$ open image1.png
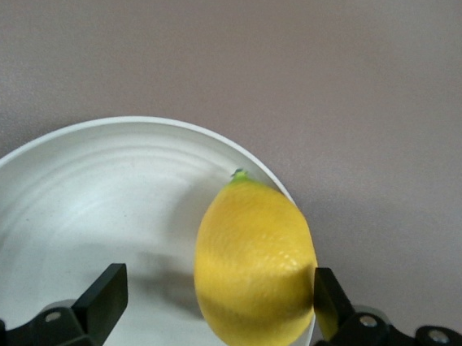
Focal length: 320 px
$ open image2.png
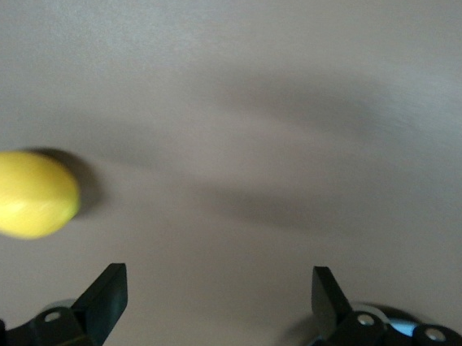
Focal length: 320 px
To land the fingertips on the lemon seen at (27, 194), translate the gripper 142 mm to the left, 34 mm up and 63 mm forward.
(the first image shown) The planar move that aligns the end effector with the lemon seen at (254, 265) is 16 mm to the right and 21 mm up.
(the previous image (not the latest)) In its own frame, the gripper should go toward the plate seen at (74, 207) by 75 mm to the left and 39 mm up.
